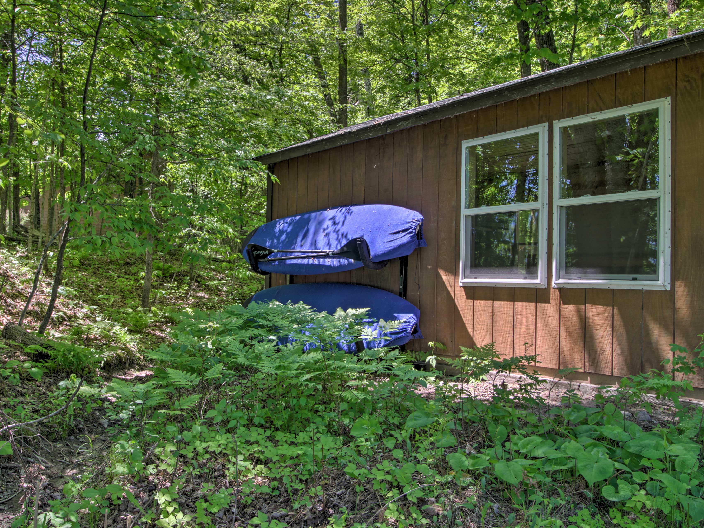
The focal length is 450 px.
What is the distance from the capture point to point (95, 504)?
2.17 metres

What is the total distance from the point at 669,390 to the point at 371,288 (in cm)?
308

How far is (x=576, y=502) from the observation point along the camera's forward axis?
2.22 metres

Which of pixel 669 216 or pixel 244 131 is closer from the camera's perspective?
pixel 669 216

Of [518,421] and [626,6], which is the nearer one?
[518,421]

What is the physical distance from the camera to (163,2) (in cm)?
485

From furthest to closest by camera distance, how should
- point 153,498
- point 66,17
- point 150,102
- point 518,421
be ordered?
point 150,102 → point 66,17 → point 518,421 → point 153,498

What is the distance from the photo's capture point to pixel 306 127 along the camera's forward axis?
1145cm

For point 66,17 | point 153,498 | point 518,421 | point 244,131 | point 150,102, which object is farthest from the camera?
point 244,131

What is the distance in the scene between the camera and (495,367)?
3427mm

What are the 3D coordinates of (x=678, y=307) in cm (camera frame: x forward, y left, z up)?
(352, -246, -33)

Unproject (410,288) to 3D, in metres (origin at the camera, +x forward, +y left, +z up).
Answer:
(5.13, -0.65, -0.28)

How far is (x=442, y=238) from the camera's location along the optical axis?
4884mm

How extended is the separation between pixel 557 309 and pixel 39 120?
518cm

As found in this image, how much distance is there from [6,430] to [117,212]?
2697 mm

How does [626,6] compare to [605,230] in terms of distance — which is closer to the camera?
[605,230]

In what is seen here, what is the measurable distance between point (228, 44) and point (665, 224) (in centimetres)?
757

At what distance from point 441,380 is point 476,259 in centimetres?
126

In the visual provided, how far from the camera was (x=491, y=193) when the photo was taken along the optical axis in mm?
4568

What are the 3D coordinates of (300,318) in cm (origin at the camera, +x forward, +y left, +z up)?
(426, 49, -51)

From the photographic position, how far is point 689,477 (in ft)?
6.95

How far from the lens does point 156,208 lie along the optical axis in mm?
5599

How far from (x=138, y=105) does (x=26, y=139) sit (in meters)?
1.30
